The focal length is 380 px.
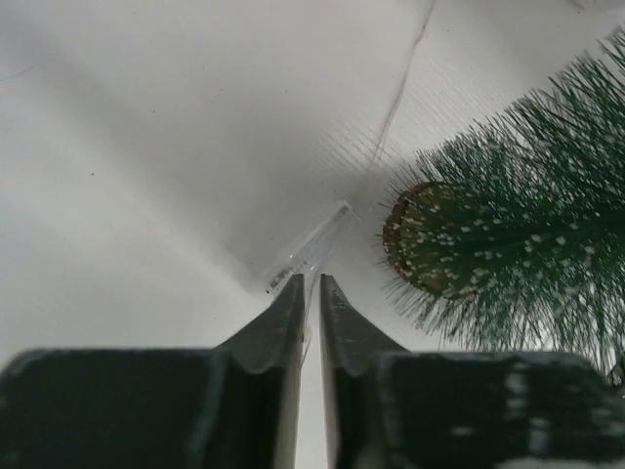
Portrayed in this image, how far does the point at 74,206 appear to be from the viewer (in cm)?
24.5

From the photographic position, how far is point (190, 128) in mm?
257

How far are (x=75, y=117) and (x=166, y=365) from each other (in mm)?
269

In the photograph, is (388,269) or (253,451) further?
(388,269)

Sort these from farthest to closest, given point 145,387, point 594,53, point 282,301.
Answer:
point 594,53 → point 282,301 → point 145,387

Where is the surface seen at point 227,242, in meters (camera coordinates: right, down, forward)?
(-0.061, 0.004, 0.263)

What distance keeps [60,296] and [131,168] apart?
9.4cm

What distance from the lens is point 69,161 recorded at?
0.800 feet

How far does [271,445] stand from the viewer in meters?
0.07

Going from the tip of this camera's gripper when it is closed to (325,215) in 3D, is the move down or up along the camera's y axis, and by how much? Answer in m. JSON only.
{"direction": "up", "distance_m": 0.033}

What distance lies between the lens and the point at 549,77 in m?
0.31

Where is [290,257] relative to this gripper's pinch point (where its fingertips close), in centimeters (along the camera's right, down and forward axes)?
(-1.6, -0.3, 12.2)

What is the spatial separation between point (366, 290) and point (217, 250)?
0.11 m

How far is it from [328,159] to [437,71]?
111 mm

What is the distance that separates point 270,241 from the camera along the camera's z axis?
26.9 cm

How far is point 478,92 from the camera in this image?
296 millimetres

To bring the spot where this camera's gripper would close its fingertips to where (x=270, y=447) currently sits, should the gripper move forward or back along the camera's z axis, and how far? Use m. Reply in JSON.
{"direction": "back", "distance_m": 0.082}

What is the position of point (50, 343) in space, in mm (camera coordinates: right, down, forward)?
(-171, 68, 243)

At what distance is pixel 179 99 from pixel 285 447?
9.47 inches

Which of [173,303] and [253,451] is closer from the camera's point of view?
[253,451]

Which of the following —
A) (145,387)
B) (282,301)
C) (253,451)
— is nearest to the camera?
(145,387)

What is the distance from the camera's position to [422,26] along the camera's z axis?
287 millimetres

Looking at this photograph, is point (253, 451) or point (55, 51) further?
point (55, 51)

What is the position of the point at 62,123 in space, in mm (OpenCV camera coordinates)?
(-162, -73, 243)

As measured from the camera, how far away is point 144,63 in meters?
0.25

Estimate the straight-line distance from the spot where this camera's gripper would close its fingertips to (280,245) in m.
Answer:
0.12

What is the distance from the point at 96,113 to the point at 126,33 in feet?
0.19
